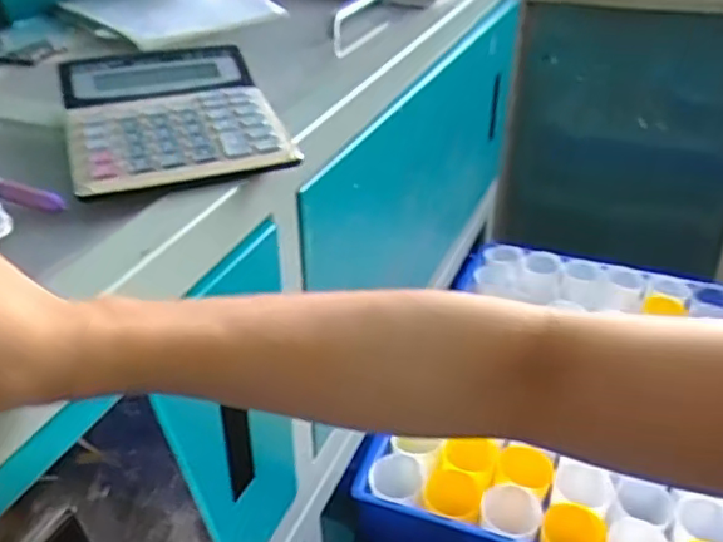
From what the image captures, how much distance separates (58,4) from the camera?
2.559 feet

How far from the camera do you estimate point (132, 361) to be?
301 mm

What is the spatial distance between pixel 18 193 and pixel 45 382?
0.200 meters

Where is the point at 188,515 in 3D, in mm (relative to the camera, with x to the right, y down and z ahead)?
(-100, 141, 419)

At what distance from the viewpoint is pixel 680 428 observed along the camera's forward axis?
0.307 metres

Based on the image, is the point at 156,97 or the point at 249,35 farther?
the point at 249,35

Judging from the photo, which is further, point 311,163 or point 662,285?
point 662,285

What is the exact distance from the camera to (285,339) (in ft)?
1.064

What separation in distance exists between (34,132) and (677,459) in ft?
1.604

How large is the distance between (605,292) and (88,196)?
849 mm

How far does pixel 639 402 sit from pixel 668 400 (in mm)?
12

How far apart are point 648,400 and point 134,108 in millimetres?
394

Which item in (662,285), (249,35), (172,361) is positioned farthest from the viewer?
(662,285)

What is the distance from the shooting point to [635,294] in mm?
1043

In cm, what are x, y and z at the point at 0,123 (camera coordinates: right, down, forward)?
(-28.2, -11.5, 56.5)

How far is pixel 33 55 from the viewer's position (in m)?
0.676

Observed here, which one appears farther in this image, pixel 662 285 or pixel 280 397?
pixel 662 285

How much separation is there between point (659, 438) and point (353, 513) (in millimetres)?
560

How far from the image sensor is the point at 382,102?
825 mm

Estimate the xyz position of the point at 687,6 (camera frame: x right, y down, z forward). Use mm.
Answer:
(606, -492, 1348)

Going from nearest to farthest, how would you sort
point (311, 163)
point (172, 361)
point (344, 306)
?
point (172, 361)
point (344, 306)
point (311, 163)

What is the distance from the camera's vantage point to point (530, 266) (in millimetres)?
1134

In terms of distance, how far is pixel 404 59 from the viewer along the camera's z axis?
0.759 metres
